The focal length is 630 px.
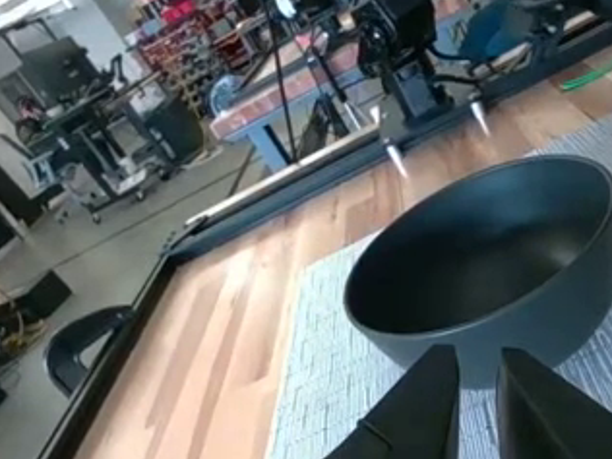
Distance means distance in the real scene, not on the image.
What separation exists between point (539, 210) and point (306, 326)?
21.9 centimetres

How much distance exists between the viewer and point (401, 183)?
2.171 feet

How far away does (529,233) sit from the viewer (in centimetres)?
37.0

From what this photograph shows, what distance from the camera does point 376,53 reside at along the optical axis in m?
0.688

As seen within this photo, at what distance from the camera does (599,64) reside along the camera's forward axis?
63.1 cm

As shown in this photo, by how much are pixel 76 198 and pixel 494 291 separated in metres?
4.913

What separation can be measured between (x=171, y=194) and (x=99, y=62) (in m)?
1.130

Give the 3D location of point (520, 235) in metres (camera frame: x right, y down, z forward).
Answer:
(0.132, 0.003, 0.373)

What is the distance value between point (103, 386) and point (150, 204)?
4064mm

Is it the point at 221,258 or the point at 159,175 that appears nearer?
the point at 221,258

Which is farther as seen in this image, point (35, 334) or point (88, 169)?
point (88, 169)

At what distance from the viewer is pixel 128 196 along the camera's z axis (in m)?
5.045

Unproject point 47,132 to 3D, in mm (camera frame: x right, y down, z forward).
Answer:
(-1734, -651, 4767)

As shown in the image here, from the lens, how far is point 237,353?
0.538 metres

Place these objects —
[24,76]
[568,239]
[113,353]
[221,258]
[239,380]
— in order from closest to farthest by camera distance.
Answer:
[568,239] → [239,380] → [113,353] → [221,258] → [24,76]

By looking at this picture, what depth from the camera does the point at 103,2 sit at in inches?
190.81

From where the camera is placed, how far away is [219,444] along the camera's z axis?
434 millimetres

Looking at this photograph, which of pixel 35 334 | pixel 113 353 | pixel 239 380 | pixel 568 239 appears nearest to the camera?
pixel 568 239

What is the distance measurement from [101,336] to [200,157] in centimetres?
435.1

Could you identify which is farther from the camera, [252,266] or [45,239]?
[45,239]

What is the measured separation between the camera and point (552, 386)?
0.082m

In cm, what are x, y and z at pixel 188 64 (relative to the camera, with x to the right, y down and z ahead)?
(-81.7, -118.7, 489.1)

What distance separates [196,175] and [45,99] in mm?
1170
